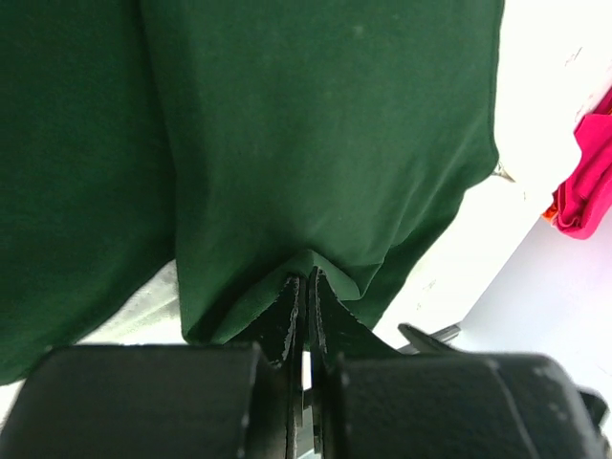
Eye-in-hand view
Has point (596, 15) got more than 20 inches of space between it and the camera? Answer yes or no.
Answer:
No
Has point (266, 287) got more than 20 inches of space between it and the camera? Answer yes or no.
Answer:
No
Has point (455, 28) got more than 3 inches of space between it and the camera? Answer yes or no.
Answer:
Yes
